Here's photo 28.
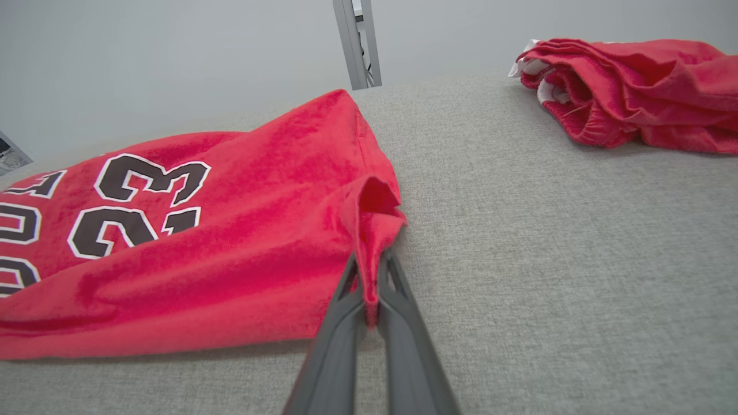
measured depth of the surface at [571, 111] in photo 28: 8.0 in.
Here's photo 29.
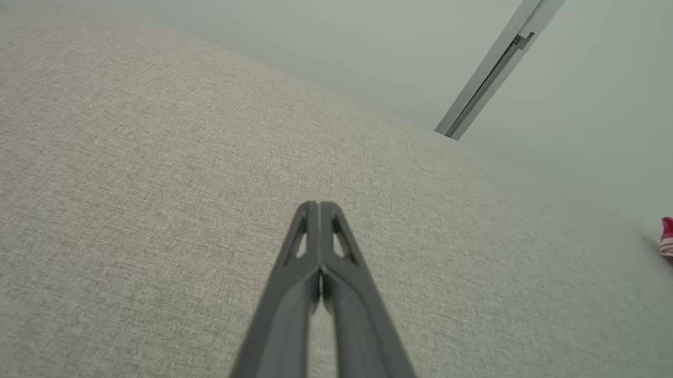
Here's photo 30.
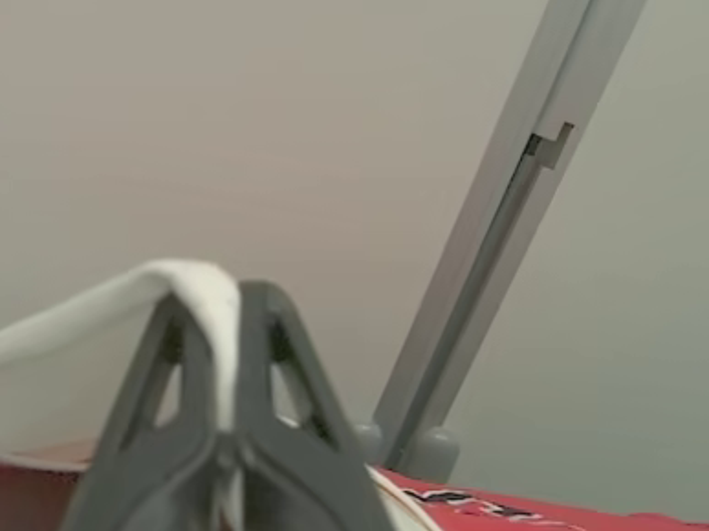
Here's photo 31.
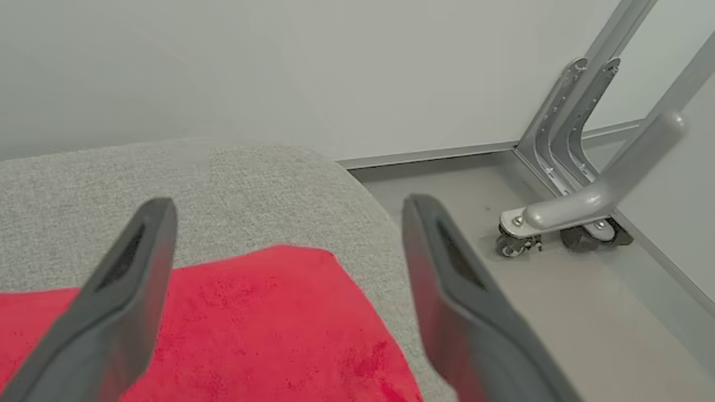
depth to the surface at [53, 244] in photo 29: 6.3 in.
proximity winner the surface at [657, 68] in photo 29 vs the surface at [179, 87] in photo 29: The surface at [179, 87] in photo 29.
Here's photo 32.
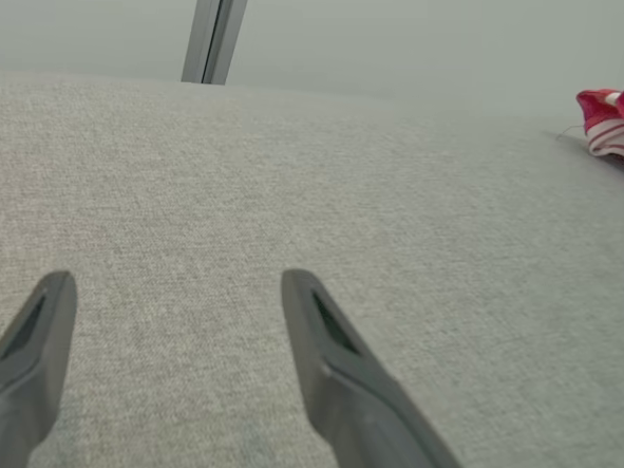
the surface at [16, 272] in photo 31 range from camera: 9.2 in.
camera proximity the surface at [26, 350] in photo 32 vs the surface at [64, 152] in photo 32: The surface at [26, 350] in photo 32.
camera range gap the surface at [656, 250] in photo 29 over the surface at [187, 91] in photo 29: 6.5 in.
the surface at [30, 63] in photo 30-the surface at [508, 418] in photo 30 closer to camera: The surface at [30, 63] in photo 30.
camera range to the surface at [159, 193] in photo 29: 8.0 in.
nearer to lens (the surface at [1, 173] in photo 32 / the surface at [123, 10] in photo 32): The surface at [1, 173] in photo 32.
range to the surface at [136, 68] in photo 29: 11.5 in.
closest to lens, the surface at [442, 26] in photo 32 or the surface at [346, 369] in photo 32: The surface at [346, 369] in photo 32.
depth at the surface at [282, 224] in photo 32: 8.4 in.
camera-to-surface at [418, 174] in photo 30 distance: 23.8 in.
